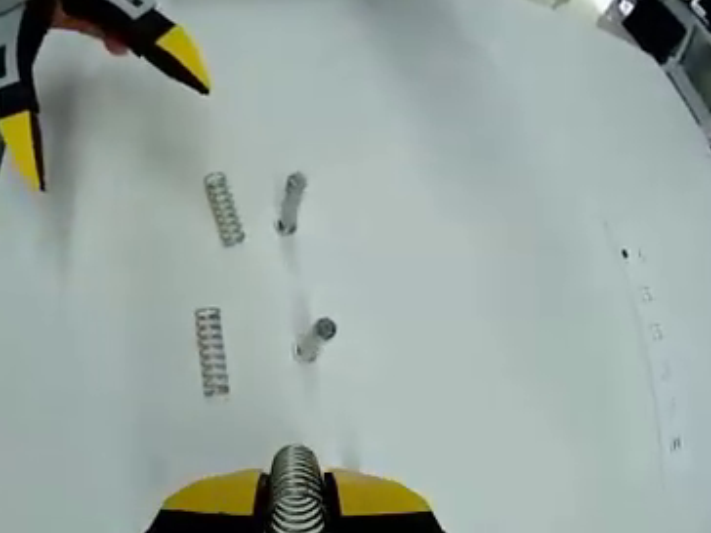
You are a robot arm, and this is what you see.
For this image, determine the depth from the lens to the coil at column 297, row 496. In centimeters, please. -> The depth is 10.4 cm.
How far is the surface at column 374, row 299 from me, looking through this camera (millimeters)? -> The surface at column 374, row 299 sits about 278 mm away.
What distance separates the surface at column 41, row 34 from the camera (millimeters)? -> Around 175 mm.
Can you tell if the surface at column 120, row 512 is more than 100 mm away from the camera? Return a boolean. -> true
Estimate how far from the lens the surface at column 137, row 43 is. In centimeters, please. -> 20.1 cm, roughly.
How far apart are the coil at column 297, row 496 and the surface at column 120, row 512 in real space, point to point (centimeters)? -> About 16.0 cm, straight-line.
